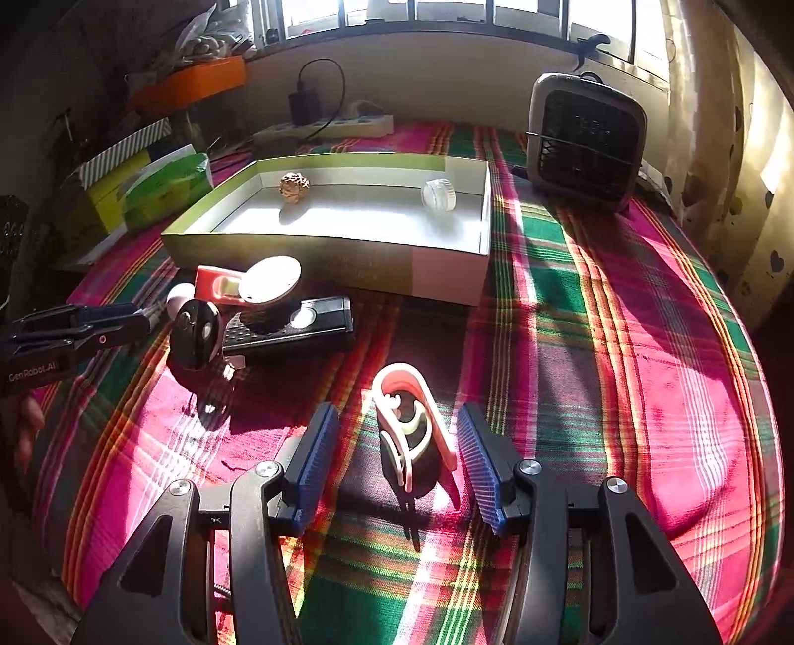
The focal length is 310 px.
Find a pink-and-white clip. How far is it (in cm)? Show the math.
Position in the image: (395, 377)
Edge pixels: (381, 435), (440, 414)
Size in the image = sqrt((440 - 381)^2 + (435 - 414)^2) = 63 px
Real size: about 2.4 cm
Distance = focal length * real size / size in the image = 310 * 2.4 / 63 = 11.8 cm
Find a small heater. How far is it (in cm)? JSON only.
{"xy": [585, 137], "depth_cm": 19.6}
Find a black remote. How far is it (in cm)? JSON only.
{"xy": [321, 323], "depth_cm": 13.5}
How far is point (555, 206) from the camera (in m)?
0.247
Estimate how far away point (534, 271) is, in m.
0.185
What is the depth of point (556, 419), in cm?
12.2
